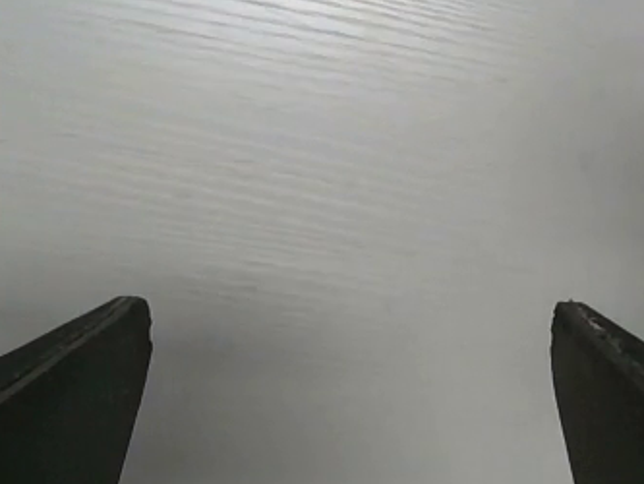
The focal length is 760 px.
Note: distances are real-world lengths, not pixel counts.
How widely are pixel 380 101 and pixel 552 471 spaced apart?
0.176 m

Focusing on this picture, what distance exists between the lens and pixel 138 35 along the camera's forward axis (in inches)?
10.39

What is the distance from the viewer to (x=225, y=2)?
0.875 feet

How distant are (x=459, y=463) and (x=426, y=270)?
0.085 metres

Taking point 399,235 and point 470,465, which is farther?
point 470,465

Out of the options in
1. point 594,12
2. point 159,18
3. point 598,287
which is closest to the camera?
point 159,18

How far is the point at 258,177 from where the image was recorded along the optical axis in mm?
280

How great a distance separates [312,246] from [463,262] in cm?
6.1

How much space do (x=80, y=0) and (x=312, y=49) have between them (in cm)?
8.0

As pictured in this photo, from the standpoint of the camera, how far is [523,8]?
28.6cm

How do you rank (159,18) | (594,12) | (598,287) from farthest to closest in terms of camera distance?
(598,287) → (594,12) → (159,18)

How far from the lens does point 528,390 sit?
0.316m

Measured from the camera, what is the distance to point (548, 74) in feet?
0.960

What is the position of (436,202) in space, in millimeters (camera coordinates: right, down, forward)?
(45, -15, 293)

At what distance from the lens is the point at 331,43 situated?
0.276m

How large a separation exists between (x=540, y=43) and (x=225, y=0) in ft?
0.398

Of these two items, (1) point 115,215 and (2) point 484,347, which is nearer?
(1) point 115,215

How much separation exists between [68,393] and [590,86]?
0.247 metres

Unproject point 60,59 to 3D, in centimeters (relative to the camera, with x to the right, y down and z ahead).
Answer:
(-8.8, -6.2, 26.1)

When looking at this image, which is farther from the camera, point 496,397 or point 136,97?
point 496,397

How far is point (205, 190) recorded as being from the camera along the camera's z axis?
277mm

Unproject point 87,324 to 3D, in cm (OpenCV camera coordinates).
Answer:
(-3.9, 1.4, 12.9)

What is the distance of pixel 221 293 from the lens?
28.5cm
